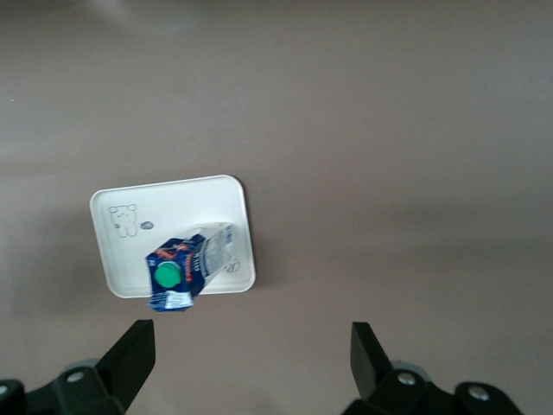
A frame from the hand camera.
**Camera distance of the spot at (97,118)? A rough figure will do.**
Maybe 62 cm.

**I'd like to know the distance between the spot at (524,137) and the spot at (225,241). A rough figure will do.**
Somewhere around 51 cm.

**Can you tell how far the spot at (524,116) is from the camera? A rough figure will do.**
Approximately 50 cm.

**Is the spot at (367,152) less than 30 cm out from the lens? Yes or no?**
No.

**Camera distance of the spot at (225,241)? A rough figure will do.**
The camera is 59 cm from the spot at (225,241).

**Which is farther away in this picture, the spot at (524,137) or the spot at (108,70)?**
The more distant is the spot at (108,70).

